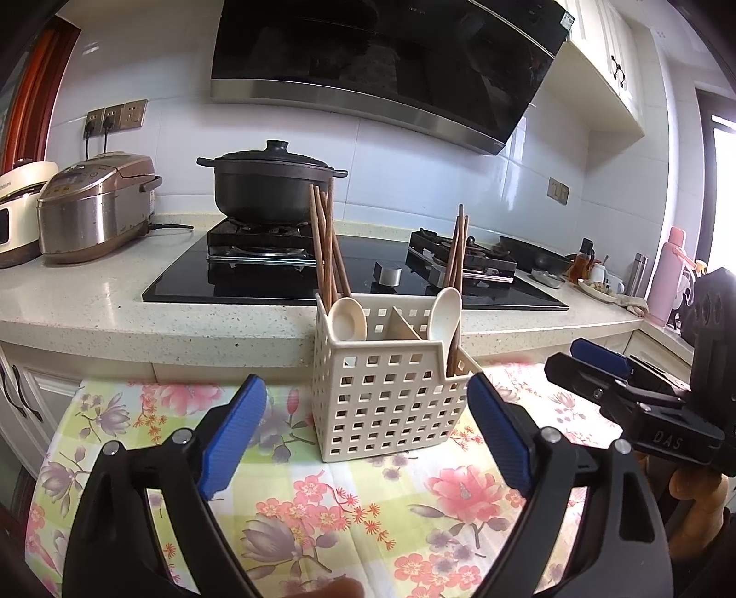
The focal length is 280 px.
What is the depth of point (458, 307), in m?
0.27
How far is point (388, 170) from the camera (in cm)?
81.7
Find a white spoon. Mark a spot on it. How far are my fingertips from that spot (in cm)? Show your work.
Where the fingertips would meet: at (365, 376), depth ≈ 13.1 cm
White spoon: at (346, 318), depth ≈ 23.6 cm
Forward = object depth − fingertip depth = 23.6 − 13.1 = 10.5 cm
Right of the fingertips ≈ -1.7 cm
Down from the fingertips ≈ -2.2 cm
Straight-line distance = √(forward² + right² + down²) = √(10.5² + (-1.7)² + (-2.2)²) = 10.9 cm
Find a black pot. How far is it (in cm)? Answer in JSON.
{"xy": [259, 187], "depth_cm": 40.4}
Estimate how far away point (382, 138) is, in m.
0.77
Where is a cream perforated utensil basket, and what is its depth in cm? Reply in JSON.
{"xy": [384, 397], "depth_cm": 22.1}
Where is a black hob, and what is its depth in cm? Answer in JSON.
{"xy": [190, 279], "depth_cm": 34.0}
